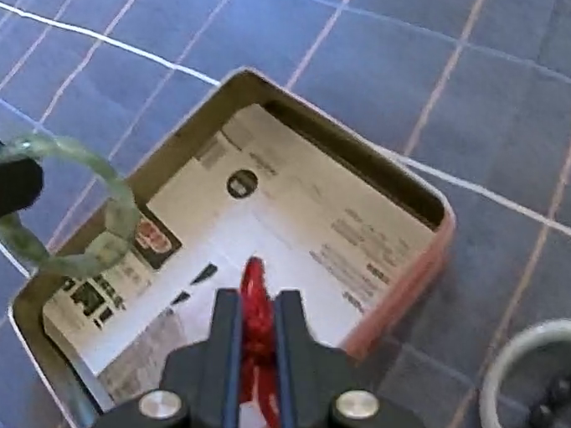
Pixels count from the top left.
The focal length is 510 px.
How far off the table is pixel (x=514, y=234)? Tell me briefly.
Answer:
It's 0.0 inches up.
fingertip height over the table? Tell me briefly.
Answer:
The drop is 5.1 inches.
